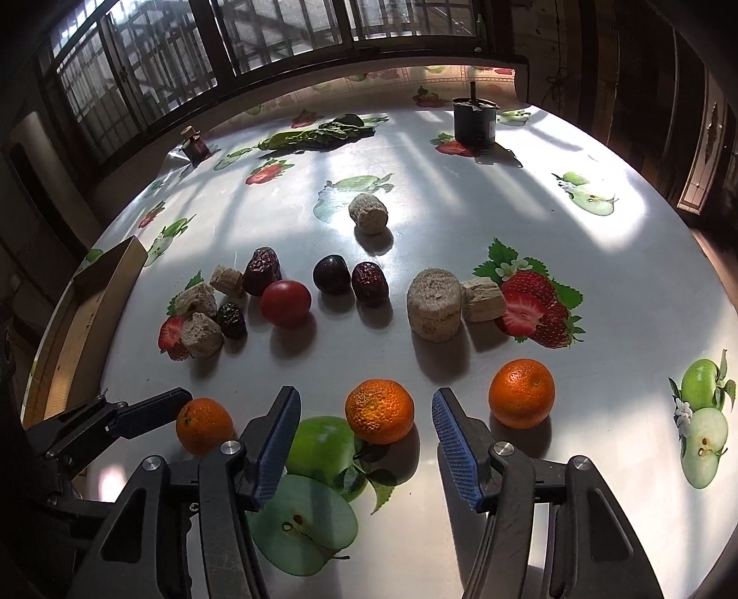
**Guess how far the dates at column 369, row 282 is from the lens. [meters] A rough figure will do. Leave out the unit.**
0.17

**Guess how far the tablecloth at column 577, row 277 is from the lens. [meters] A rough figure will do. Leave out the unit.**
0.16

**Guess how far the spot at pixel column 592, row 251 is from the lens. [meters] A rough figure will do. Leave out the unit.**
0.17

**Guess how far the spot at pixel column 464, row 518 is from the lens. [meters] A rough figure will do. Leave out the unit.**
0.10

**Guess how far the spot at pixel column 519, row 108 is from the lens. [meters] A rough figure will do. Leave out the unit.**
0.37

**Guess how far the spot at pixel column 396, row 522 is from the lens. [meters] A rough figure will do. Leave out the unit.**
0.11

